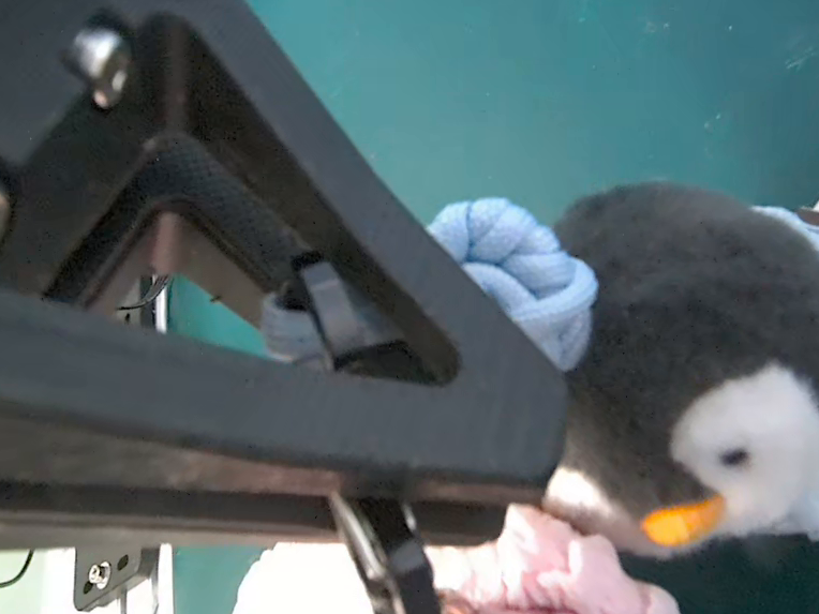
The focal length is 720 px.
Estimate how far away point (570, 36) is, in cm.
28.7
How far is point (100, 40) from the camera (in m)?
0.069
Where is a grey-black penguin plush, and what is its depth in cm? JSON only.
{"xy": [756, 394], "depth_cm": 10.4}
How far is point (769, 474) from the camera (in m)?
0.107
